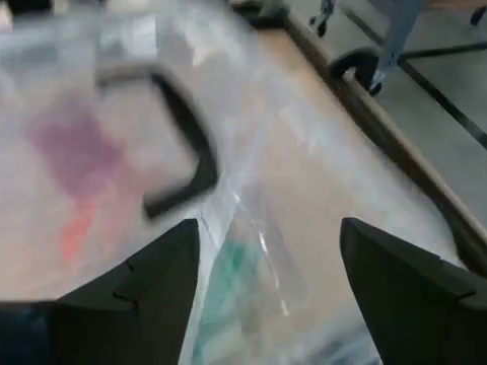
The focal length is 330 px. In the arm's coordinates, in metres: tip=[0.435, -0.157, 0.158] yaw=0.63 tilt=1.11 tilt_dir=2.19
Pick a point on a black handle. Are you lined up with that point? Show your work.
Black handle: at (136, 71)
Where the gripper would land if lowered vertically: below the picture
Gap right in the picture: about -0.151 m
Gap up in the picture: about 0.353 m
Picture right, in the arm's axes = (cos(yaw), sin(yaw)) = (cos(0.63), sin(0.63)) = (0.808, 0.589)
Picture up, in the arm's axes = (-sin(yaw), cos(yaw)) = (-0.589, 0.808)
Move = gap right * picture right + gap up * picture up = -0.151 * (0.808, 0.589) + 0.353 * (-0.589, 0.808) = (-0.330, 0.196) m
Target = tip + move = (0.435, -0.157) + (-0.330, 0.196) = (0.105, 0.039) m
Length of the move = sqrt((-0.330)^2 + 0.196^2) = 0.384 m
Lined up (within 0.02 m)? 0.384 >= 0.02, so no
